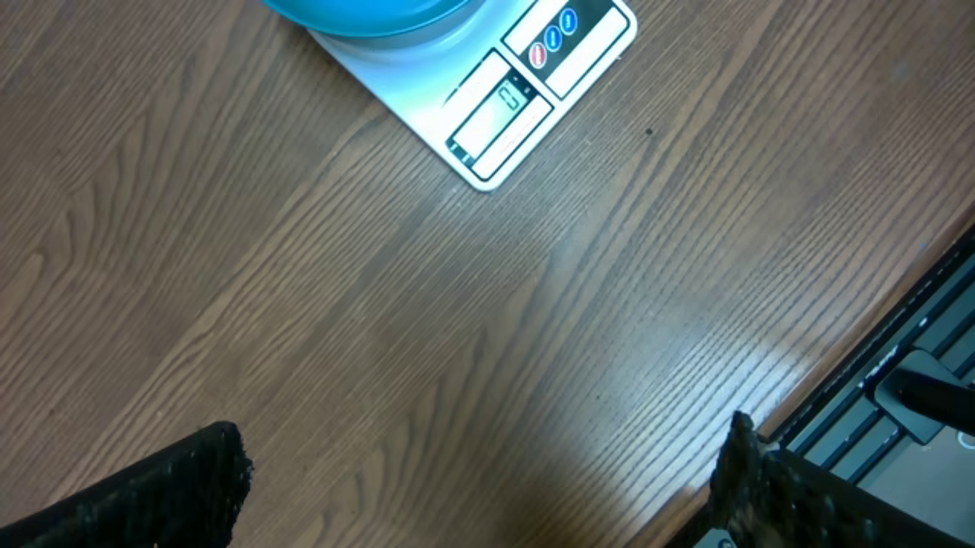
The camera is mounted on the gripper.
**Question:** Tell me the along-axis distance from the gripper's tips to the scale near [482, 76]. (Unit: inches) Leave out the unit.
**Answer:** 10.8

**Question:** Estimate how far the scale sits to the left or right of the gripper tips. (Unit: inches) Leave out the unit. Use signs: + is right.
**Answer:** -0.2

**Question:** For pointing straight at the scale, is the needed shift up or down in the camera frame?
**Answer:** up

